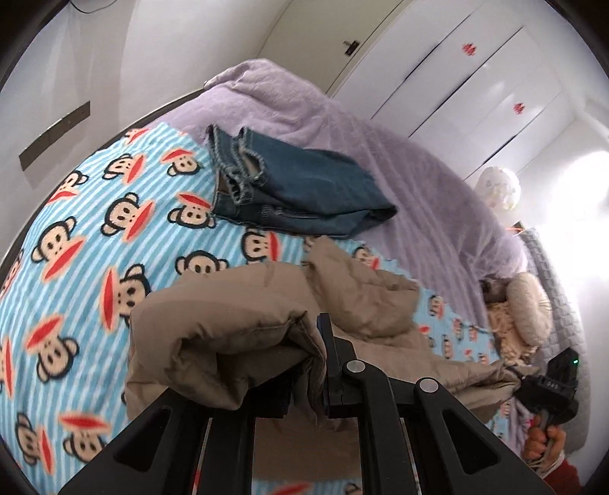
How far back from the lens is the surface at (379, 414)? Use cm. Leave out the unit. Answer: 5.2
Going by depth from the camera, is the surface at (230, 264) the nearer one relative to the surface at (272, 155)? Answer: Yep.
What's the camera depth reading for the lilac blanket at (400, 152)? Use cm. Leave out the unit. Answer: 78.7
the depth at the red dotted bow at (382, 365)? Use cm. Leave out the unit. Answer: Can't see any red dotted bow.
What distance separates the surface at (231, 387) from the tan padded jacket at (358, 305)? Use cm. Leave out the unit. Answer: 30.4
